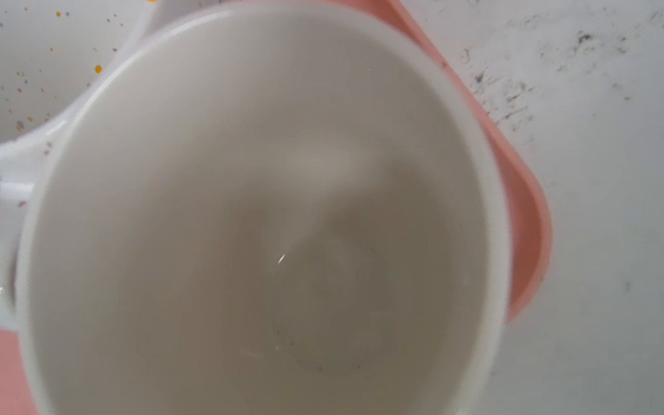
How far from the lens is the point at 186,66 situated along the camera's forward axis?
8.3 cm

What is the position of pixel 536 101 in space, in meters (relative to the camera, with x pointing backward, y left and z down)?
(-0.173, -0.072, -0.035)

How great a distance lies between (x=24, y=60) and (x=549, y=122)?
0.18m

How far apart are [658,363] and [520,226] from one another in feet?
0.18

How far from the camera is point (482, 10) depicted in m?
0.19

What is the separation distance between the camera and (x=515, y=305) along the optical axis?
0.14 m

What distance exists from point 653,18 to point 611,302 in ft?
0.31

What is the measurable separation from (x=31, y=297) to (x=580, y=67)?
183mm

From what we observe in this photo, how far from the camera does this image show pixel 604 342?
148mm

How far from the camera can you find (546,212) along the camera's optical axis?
148 millimetres

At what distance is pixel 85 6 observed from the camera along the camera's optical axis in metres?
0.16

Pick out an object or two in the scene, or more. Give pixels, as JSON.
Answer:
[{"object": "plain white cup", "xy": [256, 267]}]

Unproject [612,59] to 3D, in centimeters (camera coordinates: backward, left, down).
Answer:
(-17.2, -9.6, -4.7)

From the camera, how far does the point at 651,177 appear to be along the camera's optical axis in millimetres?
159

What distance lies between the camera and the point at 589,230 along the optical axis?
15.8 centimetres
